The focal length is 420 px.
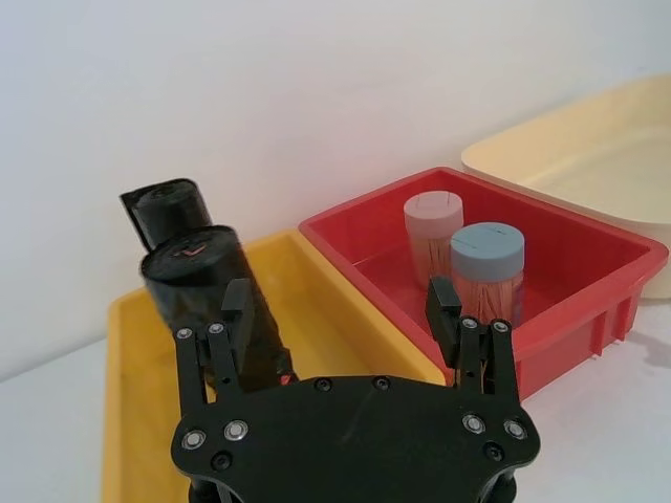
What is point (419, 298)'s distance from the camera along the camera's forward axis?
37.8 centimetres

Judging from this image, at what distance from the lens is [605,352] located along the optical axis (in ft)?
0.944

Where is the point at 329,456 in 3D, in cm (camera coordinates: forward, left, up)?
(9.4, 0.1, -4.6)

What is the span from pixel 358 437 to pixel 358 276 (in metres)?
0.214

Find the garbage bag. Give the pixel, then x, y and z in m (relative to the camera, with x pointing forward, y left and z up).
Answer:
(200, 288), at (0.180, 0.059, -0.014)

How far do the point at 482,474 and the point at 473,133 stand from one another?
532mm

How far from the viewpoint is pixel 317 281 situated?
353 mm

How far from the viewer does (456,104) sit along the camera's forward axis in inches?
20.62

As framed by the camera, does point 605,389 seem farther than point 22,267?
No

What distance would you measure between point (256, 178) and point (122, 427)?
280mm

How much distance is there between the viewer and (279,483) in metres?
0.088

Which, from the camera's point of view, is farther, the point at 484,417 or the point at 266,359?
the point at 266,359

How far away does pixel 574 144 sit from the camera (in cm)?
52.7

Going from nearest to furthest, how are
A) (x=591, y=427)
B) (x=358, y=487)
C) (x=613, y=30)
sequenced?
(x=358, y=487) → (x=591, y=427) → (x=613, y=30)

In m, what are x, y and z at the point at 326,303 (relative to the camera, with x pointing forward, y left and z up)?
(0.352, 0.008, -0.040)

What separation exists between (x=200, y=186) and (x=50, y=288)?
177 millimetres

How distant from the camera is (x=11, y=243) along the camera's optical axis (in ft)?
1.223

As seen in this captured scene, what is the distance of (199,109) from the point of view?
15.57 inches
